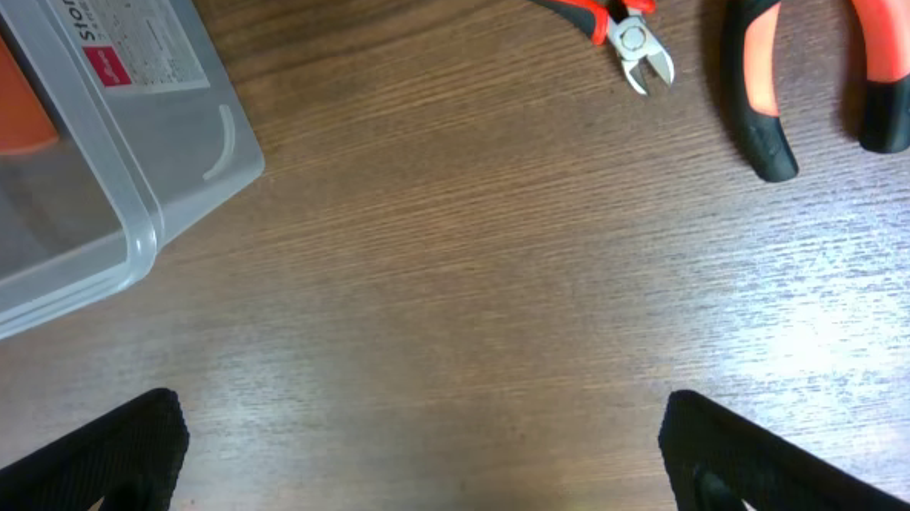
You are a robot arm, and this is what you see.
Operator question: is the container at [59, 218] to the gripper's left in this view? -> Yep
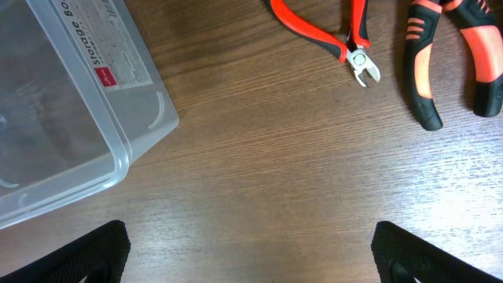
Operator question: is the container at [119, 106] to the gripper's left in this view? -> Yep
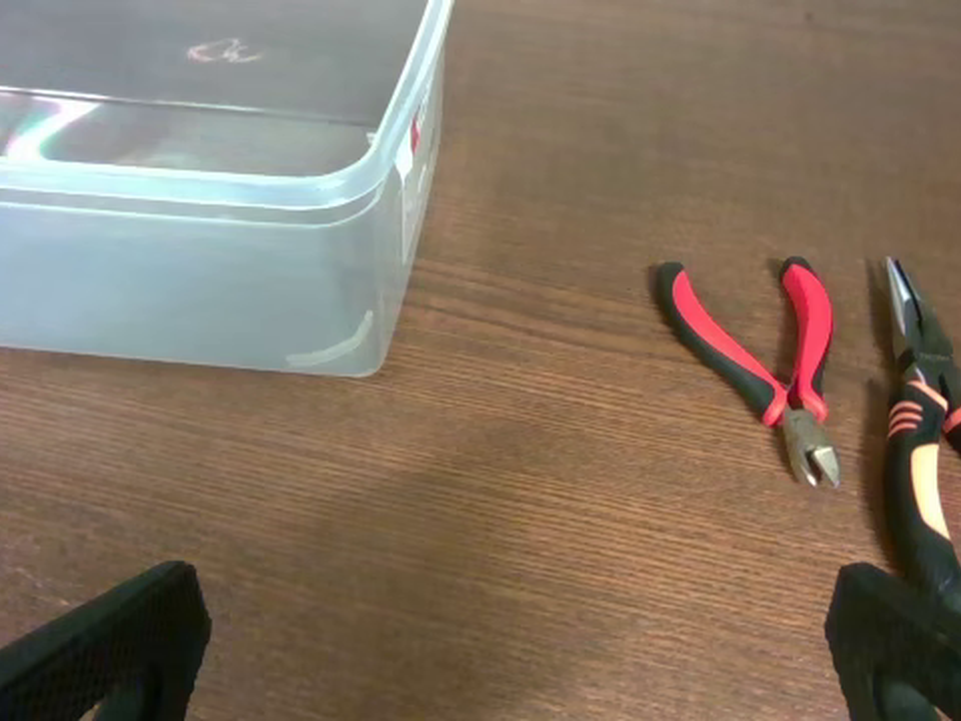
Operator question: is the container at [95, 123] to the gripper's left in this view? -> Yep
